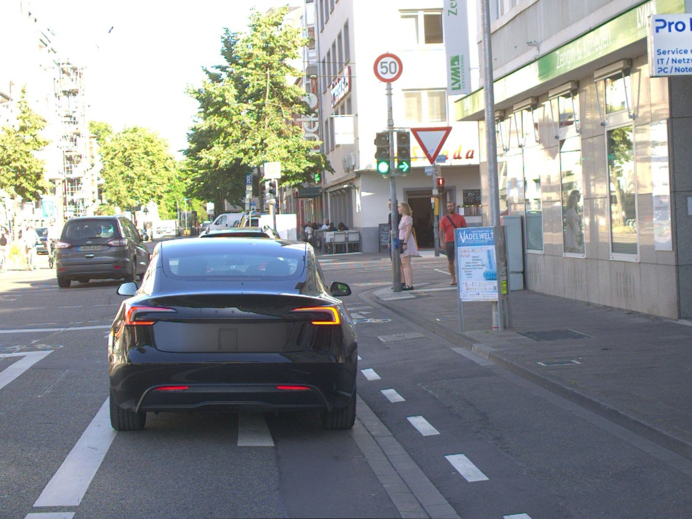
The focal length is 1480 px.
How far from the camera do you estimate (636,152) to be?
20.4 metres

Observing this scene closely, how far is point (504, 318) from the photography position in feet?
68.1

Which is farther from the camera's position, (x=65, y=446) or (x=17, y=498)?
(x=65, y=446)

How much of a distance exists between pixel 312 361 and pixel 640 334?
767 cm

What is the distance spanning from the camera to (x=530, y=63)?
85.5 ft

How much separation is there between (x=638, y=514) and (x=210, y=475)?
3.00 metres

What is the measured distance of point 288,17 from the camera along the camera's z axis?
2417 inches

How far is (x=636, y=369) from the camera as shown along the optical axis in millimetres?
13568

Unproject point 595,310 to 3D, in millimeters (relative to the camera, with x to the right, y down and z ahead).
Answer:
(3567, 729, 21278)

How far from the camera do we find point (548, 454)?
975cm

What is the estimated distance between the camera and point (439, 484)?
9071mm

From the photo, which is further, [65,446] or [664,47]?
[664,47]

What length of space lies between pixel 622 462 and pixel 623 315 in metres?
11.0

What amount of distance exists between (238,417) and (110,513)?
6.79 feet

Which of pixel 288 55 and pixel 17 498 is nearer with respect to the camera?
pixel 17 498

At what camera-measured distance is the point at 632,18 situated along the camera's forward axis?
17.4m

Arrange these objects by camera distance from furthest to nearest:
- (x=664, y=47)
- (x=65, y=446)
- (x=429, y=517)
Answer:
(x=664, y=47) → (x=65, y=446) → (x=429, y=517)

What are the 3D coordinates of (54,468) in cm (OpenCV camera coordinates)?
(-193, 137, 977)

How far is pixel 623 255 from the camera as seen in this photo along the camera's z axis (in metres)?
20.4

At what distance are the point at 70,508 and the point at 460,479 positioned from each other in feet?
7.92

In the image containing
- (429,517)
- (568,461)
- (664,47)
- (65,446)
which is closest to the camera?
(429,517)

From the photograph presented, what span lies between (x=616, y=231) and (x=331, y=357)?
1136 cm

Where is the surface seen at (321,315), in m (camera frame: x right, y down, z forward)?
(-0.16, 0.38, 10.17)
